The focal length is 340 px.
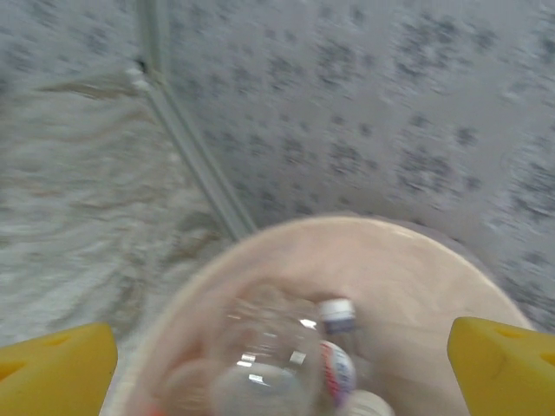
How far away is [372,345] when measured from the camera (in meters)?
0.342

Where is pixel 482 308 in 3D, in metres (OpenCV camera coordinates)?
(0.141, 0.069, 0.232)

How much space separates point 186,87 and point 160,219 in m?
0.251

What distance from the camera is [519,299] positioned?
232mm

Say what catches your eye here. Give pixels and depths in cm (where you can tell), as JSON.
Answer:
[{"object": "red-and-blue label", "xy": [338, 368], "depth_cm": 29.6}, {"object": "clear bottle", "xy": [259, 364]}, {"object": "pinkish bin", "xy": [408, 260], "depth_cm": 24.4}]

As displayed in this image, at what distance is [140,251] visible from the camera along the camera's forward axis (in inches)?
18.32

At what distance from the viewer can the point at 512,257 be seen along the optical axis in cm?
22.4

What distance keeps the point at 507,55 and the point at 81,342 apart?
22.5 cm

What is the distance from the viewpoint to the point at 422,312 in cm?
27.8

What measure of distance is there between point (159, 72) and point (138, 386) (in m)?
0.601

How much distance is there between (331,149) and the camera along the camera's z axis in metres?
0.335

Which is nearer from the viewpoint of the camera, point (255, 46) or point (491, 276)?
point (491, 276)

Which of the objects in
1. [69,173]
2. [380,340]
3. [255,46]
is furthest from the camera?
[69,173]

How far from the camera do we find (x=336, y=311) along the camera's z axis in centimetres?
33.4

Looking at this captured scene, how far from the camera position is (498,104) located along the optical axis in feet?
0.628

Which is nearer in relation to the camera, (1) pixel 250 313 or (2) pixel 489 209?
(2) pixel 489 209

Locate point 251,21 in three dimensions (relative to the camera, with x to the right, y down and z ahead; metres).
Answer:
(-0.028, -0.196, 0.352)

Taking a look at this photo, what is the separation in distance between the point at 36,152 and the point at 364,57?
47.9cm
